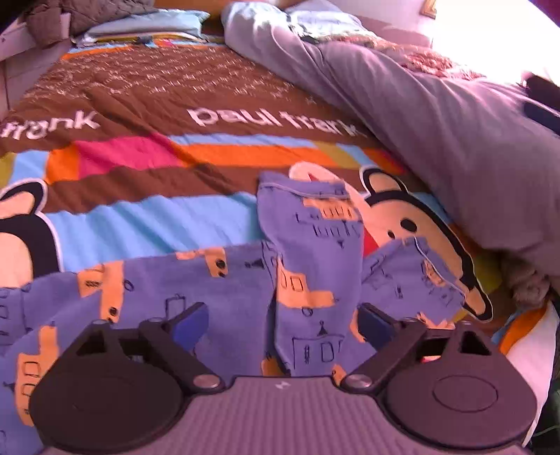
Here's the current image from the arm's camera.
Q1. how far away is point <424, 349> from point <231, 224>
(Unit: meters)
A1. I get 0.232 meters.

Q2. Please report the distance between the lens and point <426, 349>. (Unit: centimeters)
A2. Its depth is about 7.3 centimeters.

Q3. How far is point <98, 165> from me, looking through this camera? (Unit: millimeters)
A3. 264 millimeters from the camera.

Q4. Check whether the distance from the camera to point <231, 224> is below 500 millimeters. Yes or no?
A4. yes

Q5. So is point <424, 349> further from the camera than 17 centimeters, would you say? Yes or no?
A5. no

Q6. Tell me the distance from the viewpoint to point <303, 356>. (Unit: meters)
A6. Somewhere near 0.194 meters.

